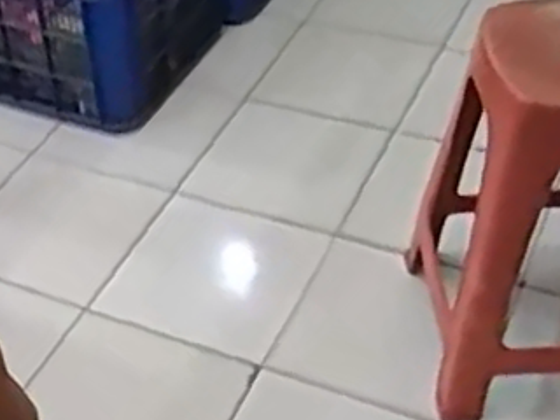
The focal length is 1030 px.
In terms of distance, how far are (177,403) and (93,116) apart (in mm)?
579

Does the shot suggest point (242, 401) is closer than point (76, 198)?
Yes

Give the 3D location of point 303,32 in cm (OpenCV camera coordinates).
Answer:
(4.7, -36.5, 212.6)

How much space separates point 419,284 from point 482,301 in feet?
0.805

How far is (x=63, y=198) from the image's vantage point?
1.734 meters

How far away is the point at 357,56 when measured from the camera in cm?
210.4

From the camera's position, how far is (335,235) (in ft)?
5.471

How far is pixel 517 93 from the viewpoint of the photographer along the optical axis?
1.178 metres

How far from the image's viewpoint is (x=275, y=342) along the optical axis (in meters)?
1.503

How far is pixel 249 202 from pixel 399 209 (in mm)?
249

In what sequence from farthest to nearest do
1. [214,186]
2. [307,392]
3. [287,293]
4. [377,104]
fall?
[377,104] > [214,186] > [287,293] > [307,392]

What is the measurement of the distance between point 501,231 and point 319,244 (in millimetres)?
429

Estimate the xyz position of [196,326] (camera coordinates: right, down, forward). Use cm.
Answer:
(-12.5, 17.5, 154.7)

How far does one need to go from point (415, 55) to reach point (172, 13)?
1.837 ft

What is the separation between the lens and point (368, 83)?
2.032m

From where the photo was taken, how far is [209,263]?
164.3 cm

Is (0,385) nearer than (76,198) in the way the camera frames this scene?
Yes

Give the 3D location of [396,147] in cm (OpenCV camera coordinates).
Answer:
(20.8, -11.2, 187.9)

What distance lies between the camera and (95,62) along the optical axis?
1.723 m

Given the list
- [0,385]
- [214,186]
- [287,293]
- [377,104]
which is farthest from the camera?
[377,104]

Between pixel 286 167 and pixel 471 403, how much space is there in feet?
1.979

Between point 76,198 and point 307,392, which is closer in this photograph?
point 307,392

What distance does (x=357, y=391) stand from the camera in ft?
4.681
